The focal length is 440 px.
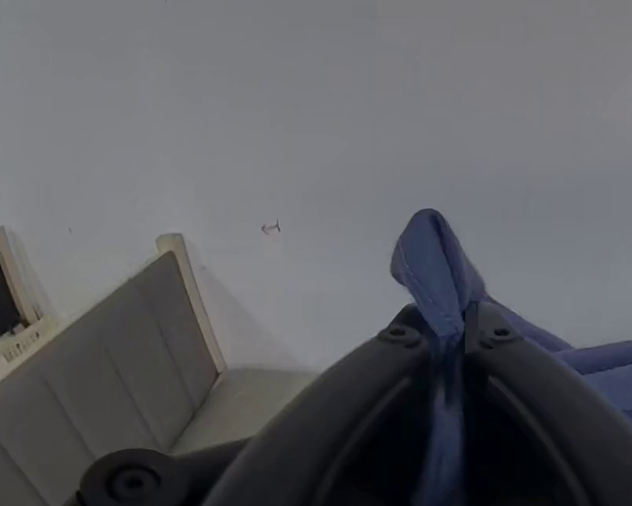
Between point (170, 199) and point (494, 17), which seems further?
point (170, 199)

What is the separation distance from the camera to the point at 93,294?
1.372 metres

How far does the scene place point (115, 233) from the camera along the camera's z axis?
1.217 m

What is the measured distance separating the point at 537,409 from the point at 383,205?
2.823ft

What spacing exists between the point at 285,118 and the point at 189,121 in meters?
0.246

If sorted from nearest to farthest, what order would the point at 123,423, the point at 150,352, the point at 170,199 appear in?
the point at 123,423
the point at 150,352
the point at 170,199

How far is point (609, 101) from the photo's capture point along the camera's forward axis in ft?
2.210

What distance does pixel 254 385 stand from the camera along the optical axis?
115.3 centimetres

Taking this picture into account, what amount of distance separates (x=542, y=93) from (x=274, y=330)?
84.9 centimetres

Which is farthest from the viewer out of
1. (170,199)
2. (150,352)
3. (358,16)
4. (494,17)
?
(170,199)

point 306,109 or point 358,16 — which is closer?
point 358,16

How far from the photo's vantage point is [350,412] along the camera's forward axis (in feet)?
0.255

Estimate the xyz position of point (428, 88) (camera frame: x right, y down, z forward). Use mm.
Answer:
(210, -311, 781)

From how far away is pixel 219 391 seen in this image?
3.791 ft

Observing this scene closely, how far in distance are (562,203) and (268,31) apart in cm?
70.5

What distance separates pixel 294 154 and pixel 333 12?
0.306 meters

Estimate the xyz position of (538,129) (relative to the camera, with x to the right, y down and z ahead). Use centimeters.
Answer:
(42.1, -22.5, 74.5)

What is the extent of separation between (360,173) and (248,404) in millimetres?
629

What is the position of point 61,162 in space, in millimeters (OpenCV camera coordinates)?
(-766, -202, 1201)

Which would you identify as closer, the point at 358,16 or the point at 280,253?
the point at 358,16

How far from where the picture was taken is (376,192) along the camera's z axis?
90.8 centimetres

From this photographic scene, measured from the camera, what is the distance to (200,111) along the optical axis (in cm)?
96.7

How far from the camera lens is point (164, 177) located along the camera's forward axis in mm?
1075
